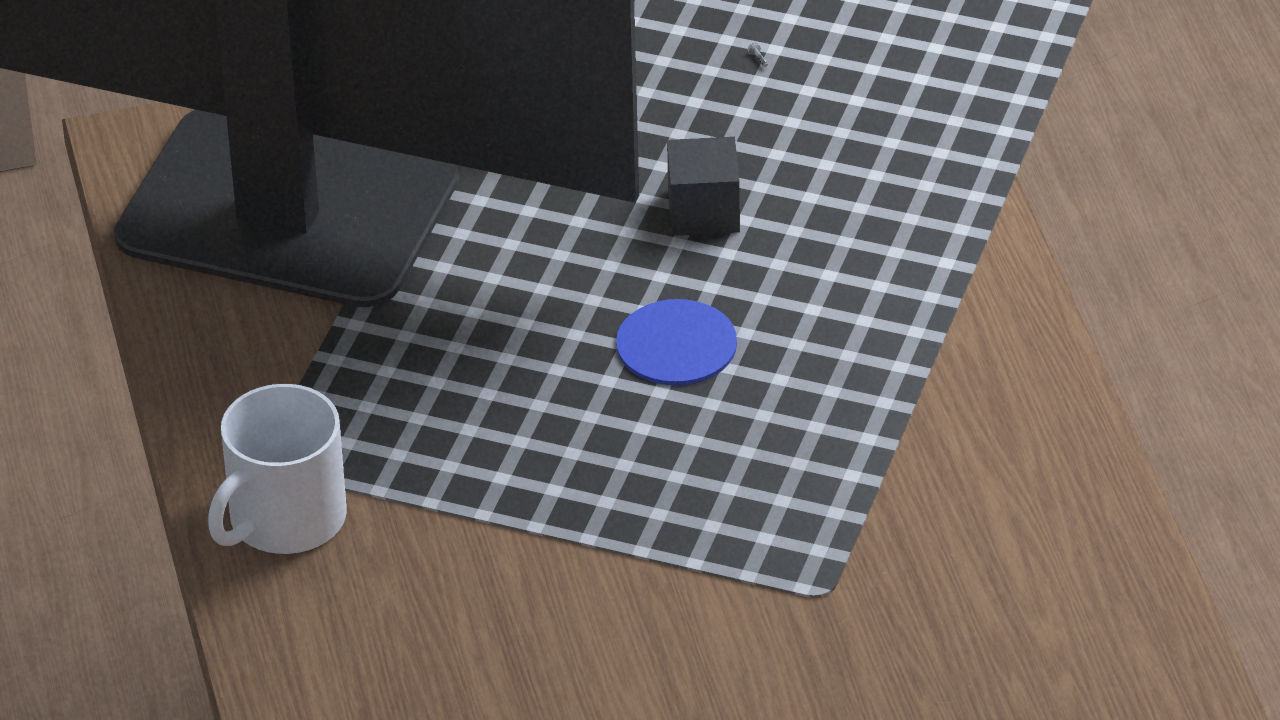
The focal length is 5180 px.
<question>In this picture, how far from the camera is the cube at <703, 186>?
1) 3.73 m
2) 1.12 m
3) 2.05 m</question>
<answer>1)</answer>
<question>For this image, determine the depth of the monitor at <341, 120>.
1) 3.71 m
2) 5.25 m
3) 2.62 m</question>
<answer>1)</answer>
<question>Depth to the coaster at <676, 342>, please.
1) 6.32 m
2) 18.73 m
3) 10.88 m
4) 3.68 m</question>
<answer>4)</answer>
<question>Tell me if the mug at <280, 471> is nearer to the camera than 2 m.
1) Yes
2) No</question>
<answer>2)</answer>
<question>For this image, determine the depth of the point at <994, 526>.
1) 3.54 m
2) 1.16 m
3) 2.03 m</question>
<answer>1)</answer>
